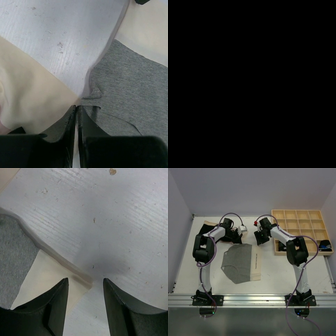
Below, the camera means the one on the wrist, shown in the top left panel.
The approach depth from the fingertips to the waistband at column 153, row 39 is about 7.5cm.
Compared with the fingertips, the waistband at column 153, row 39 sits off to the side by 9.4cm to the right.
